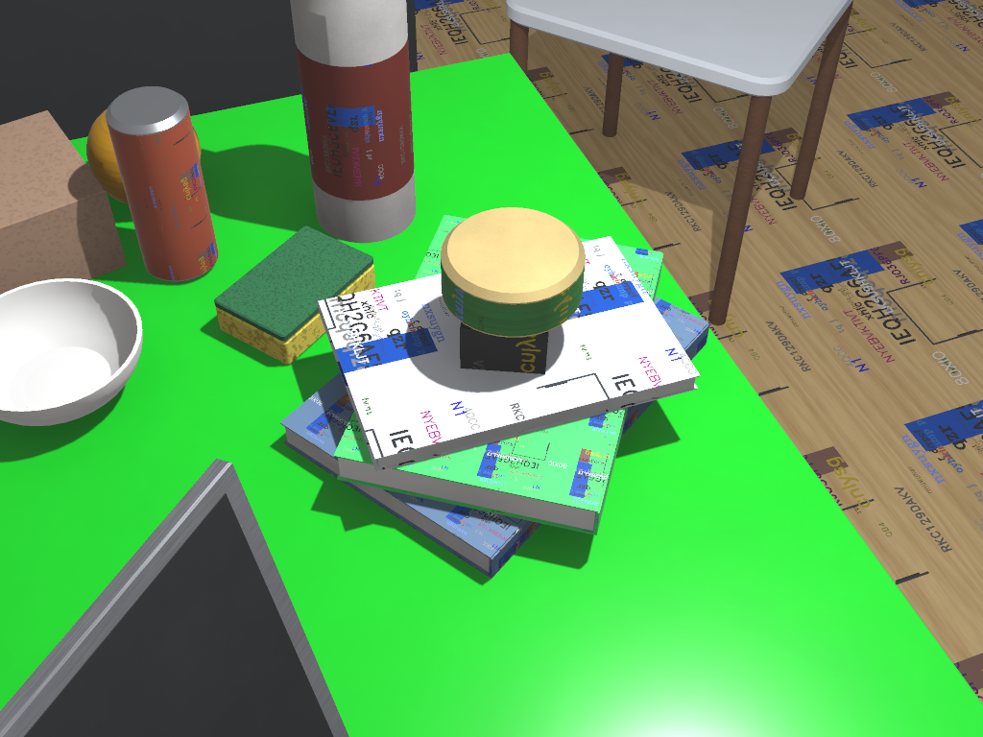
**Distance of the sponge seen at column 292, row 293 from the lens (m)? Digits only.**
0.81

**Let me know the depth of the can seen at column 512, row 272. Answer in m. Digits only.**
0.68

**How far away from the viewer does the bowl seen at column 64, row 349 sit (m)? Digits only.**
0.80

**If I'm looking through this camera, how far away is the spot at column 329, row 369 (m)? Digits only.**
0.80

